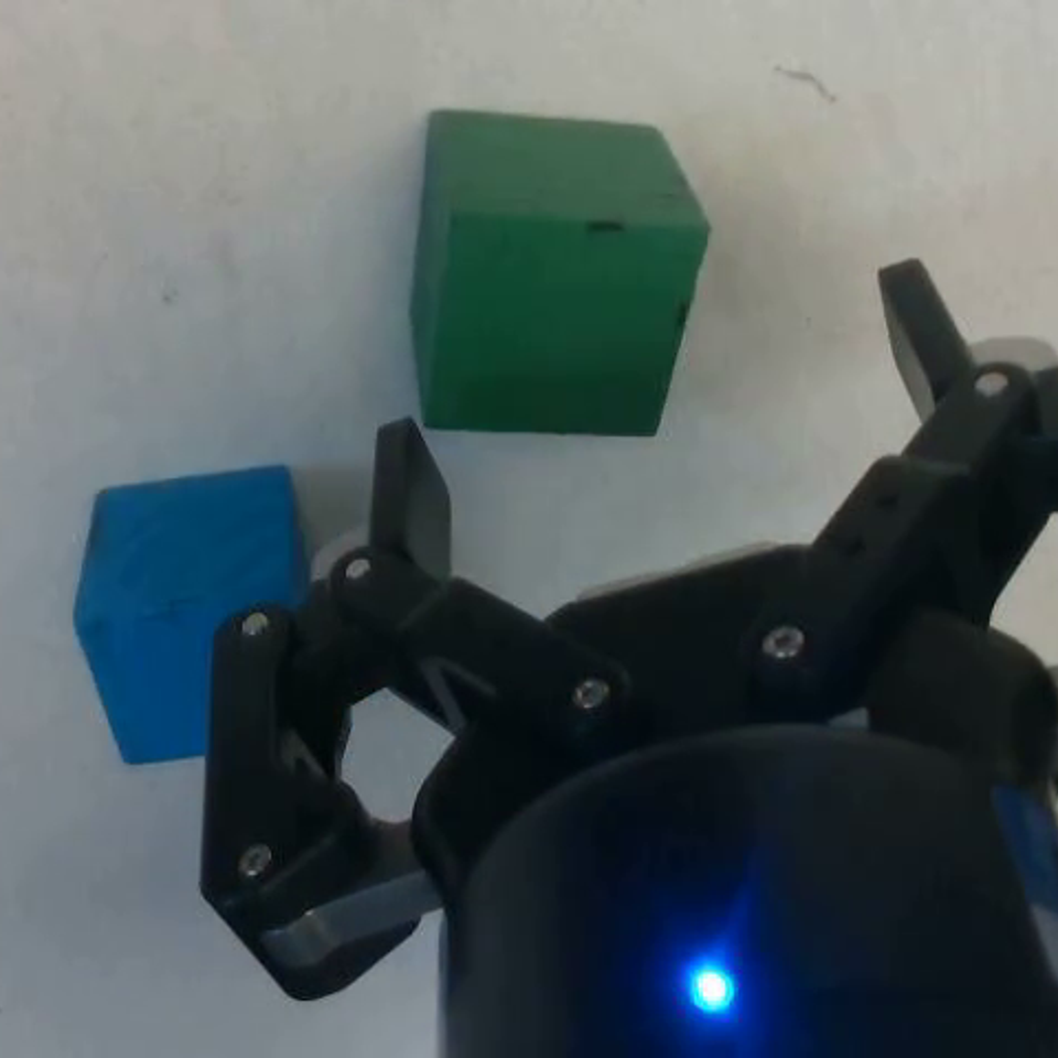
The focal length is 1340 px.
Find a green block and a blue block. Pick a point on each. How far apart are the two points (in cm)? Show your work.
Green block: at (565, 230), depth ≈ 24.8 cm
Blue block: at (184, 552), depth ≈ 31.3 cm
Difference in the image plane ≈ 10.3 cm
Depth difference = 31.3 − 24.8 = 6.5 cm
Distance = √(difference in the image plane² + depth difference²) = √(10.3² + 6.5²) = 12.2 cm
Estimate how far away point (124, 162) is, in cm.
28.3
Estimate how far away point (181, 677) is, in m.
0.31
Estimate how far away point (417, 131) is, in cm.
28.5
